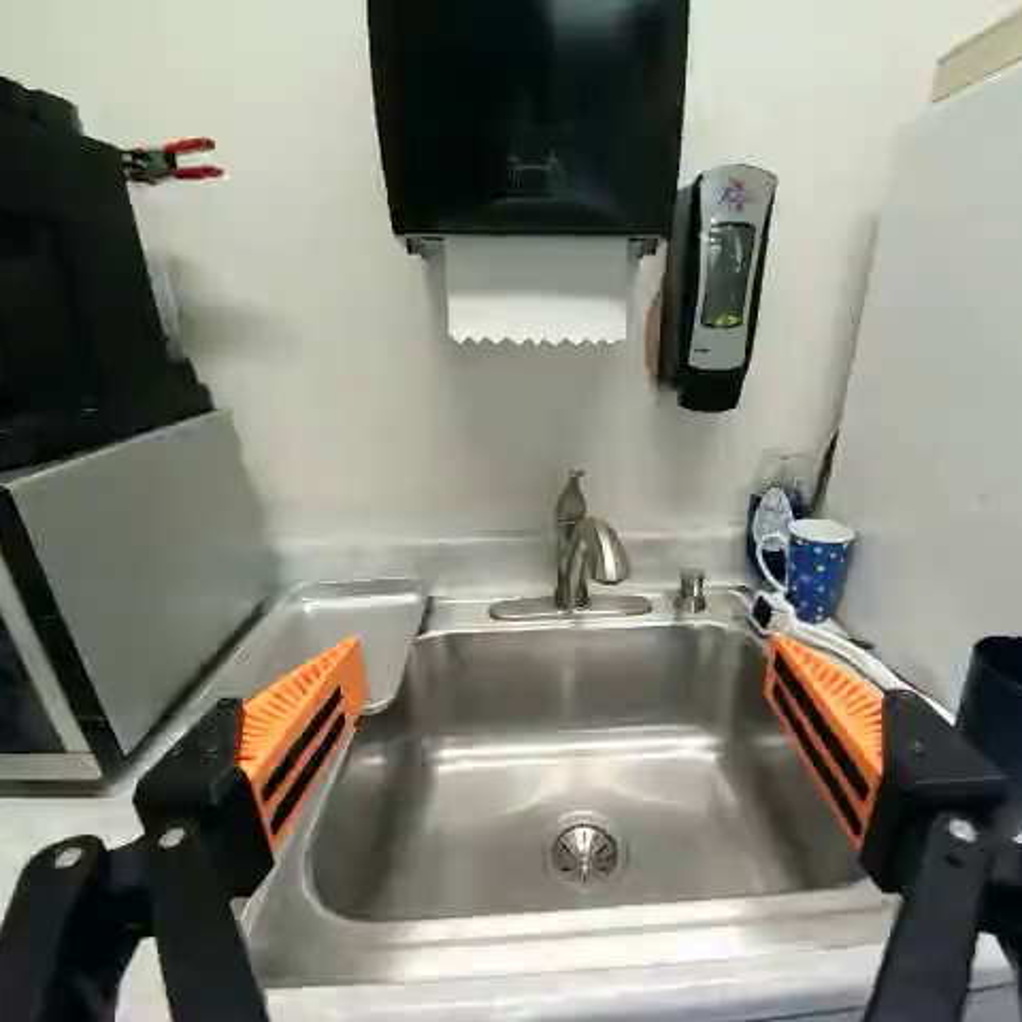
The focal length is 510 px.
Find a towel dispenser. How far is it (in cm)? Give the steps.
Position in the image: (529, 116)
Edges: (377, 124), (680, 124)
Apparent size = 680 - 377 = 303 px
Real size ≈ 28.8 cm
Depth = focal length * real size / apparent size = 510 * 28.8 / 303 = 48.5 cm
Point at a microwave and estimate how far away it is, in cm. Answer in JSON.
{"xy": [45, 605], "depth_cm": 43.5}
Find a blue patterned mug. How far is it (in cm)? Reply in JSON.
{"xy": [818, 541], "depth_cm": 72.0}
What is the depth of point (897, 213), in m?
0.648
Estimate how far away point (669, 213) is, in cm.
53.1
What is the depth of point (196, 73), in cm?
61.6
